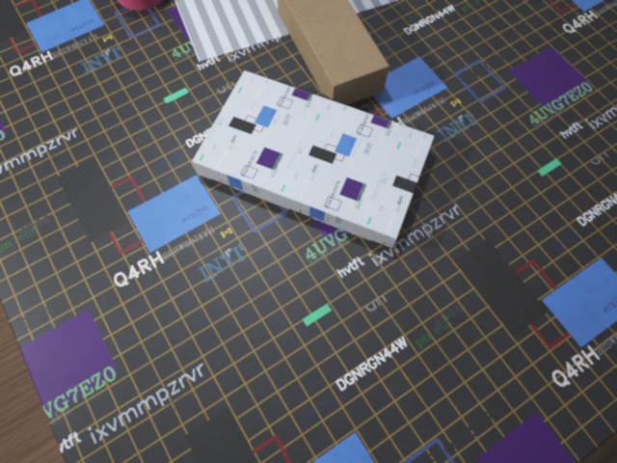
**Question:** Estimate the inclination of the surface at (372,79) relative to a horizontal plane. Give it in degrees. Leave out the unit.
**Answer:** 90

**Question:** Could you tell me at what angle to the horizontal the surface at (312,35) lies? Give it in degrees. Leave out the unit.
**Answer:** 1

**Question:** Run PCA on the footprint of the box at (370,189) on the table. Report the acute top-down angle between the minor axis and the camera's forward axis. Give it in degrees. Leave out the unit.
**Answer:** 22

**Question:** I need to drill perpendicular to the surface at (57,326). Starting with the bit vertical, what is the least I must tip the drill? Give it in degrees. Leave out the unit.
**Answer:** 0

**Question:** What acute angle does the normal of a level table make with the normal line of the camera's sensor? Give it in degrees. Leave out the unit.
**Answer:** 21

